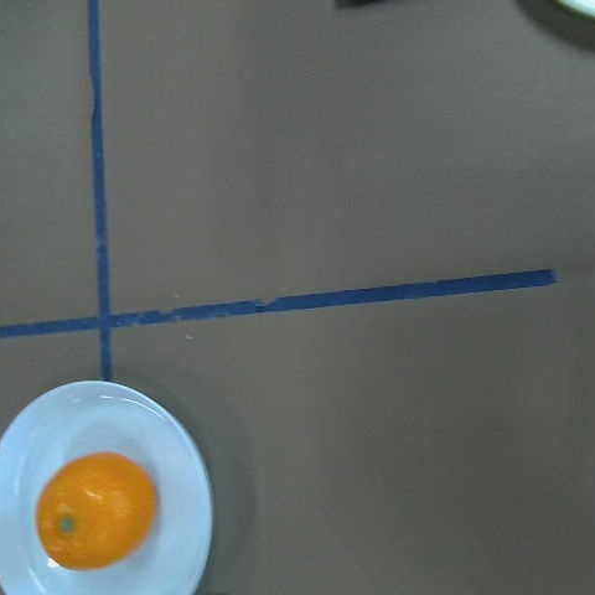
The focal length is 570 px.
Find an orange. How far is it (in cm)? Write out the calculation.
Position in the image: (97, 507)
Edges: (57, 473), (134, 550)
Span in pixels = √((134 - 57)² + (550 - 473)²) = 109 px
True span ≈ 7.3 cm
Distance = focal length · true span / span in pixels = 570 · 7.3 / 109 = 38.2 cm
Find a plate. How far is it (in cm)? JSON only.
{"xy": [79, 418], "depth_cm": 43.0}
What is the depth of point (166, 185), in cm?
43.0
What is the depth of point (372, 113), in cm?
39.3
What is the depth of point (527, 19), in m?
0.371
